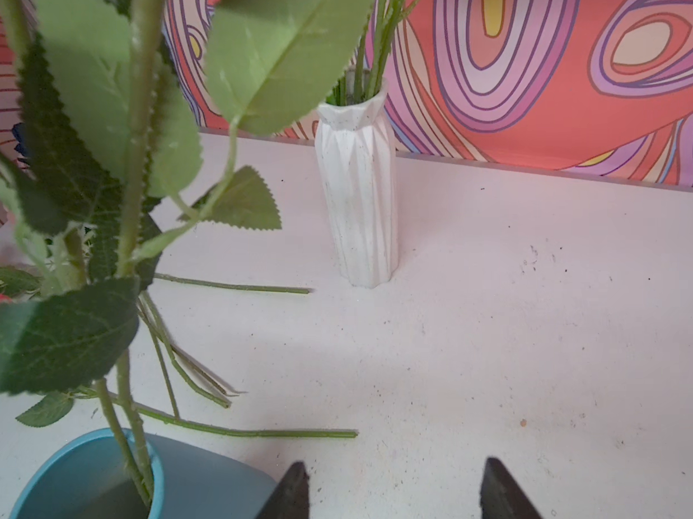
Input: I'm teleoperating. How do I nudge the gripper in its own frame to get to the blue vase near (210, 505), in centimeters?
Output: 10.7 to the left / 12.6 down / 7.4 forward
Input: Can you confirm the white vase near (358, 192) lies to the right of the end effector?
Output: no
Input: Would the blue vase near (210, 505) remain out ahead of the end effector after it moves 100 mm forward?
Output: no
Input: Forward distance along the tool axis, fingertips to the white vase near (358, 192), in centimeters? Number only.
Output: 31.3
